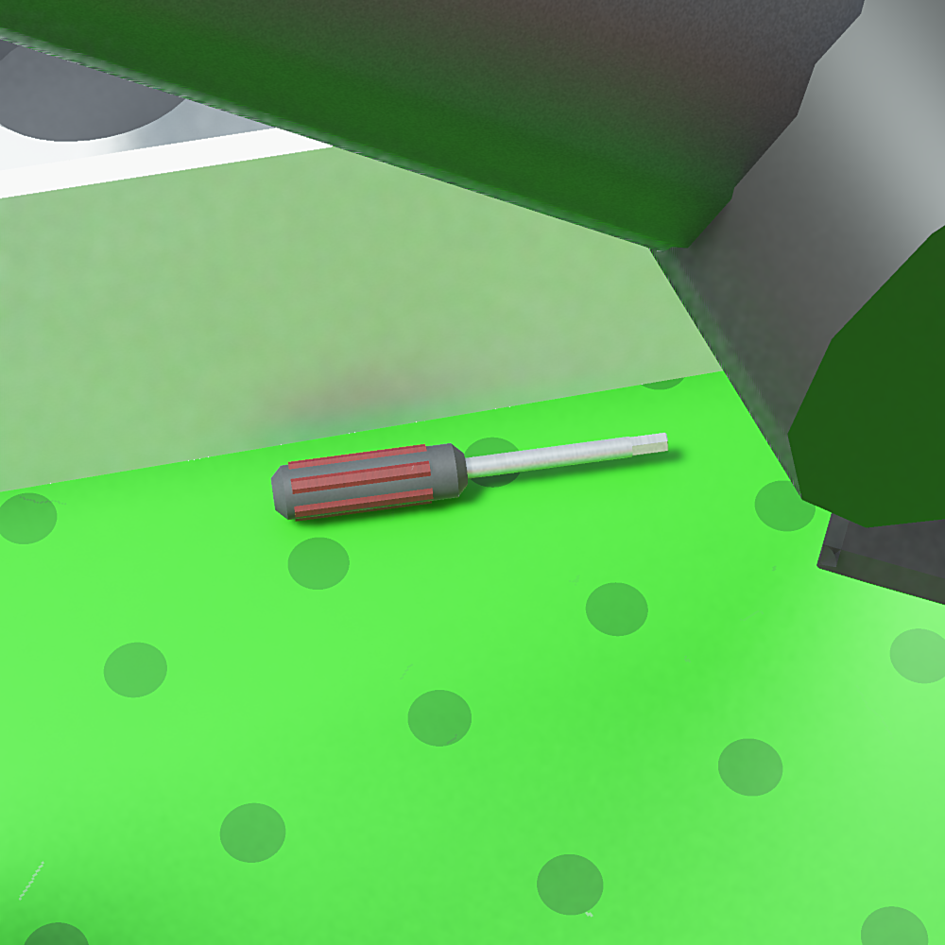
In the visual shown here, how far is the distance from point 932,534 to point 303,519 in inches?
10.38

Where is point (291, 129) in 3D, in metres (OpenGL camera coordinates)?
(-0.022, 0.042, -0.330)

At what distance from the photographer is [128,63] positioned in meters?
0.309

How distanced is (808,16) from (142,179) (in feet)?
1.084

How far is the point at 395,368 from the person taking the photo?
71.1 cm

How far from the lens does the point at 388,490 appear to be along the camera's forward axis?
27.84 inches

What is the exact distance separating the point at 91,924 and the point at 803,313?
379mm

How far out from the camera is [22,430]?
0.699m

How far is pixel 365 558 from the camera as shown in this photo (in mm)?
709

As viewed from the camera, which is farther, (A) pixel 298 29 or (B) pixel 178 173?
(B) pixel 178 173

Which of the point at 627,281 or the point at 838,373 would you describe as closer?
the point at 838,373

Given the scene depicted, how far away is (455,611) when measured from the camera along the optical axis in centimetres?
70.0

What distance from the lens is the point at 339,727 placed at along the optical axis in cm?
68.1

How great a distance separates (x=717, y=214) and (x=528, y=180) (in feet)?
0.080

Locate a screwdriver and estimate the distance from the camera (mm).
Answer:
(421,473), 707 mm

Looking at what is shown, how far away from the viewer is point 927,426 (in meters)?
0.344

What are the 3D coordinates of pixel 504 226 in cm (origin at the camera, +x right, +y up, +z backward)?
(0.8, 6.2, -67.0)

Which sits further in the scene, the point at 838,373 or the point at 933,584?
the point at 933,584
